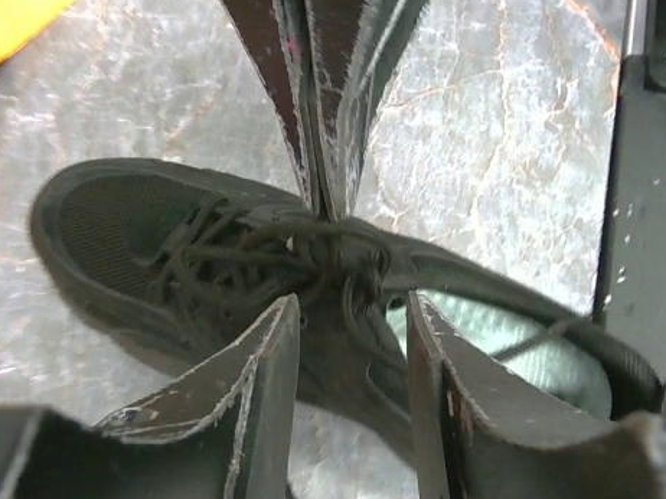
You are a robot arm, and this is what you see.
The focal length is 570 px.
Left or right of the claw is the shoe near (x=172, y=254)?

Left.

If the end effector travels 120 mm straight along where it's pointed, does it stop short of the shoe near (x=172, y=254)? (Y/N)

N

